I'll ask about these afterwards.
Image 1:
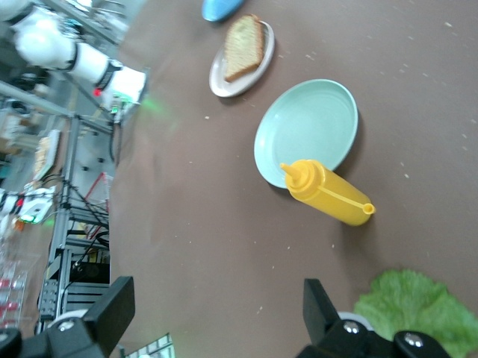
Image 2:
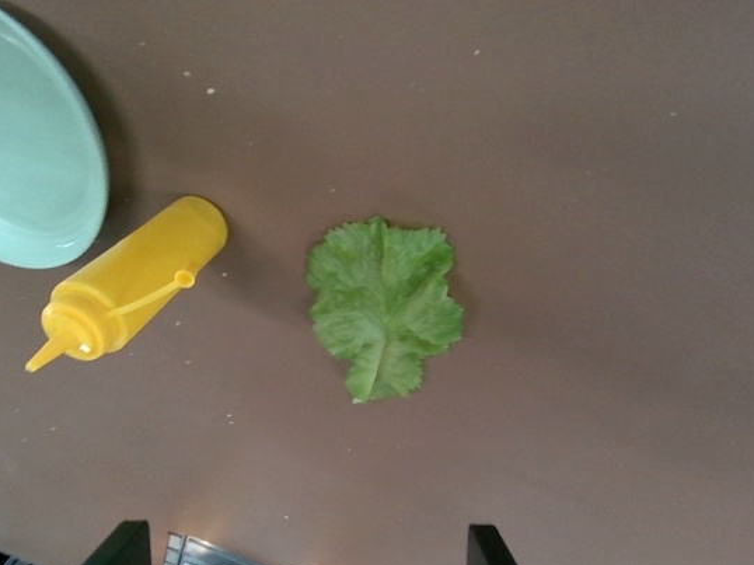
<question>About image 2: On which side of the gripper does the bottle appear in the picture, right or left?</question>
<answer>left</answer>
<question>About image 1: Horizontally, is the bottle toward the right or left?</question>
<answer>right</answer>
